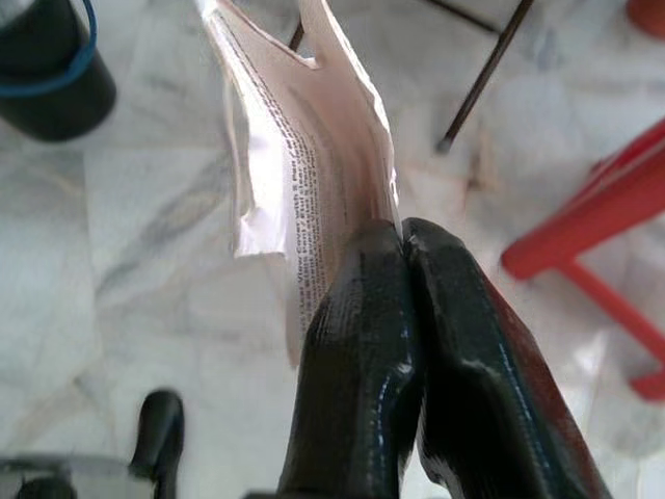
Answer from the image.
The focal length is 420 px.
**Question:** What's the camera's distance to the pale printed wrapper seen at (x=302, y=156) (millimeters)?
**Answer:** 129 millimeters.

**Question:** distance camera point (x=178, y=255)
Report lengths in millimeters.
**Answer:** 739 millimeters.

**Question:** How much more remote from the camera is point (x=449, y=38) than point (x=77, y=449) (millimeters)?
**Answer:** 284 millimeters.

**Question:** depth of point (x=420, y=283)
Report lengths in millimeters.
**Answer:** 68 millimeters.

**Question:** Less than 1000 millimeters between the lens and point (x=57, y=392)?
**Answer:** Yes.

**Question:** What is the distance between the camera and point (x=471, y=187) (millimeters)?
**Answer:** 808 millimeters.

